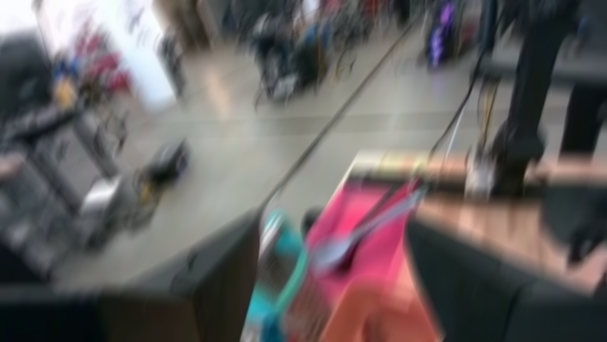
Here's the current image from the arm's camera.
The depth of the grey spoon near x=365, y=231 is 2 feet.
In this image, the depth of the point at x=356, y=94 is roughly 13 feet.
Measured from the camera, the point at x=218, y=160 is 11 feet away.
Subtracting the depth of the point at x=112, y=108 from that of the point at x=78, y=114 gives -10 feet.
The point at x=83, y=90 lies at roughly 9 feet from the camera.
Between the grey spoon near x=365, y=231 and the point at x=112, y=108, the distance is 21 feet.
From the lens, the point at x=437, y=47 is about 13 feet away.
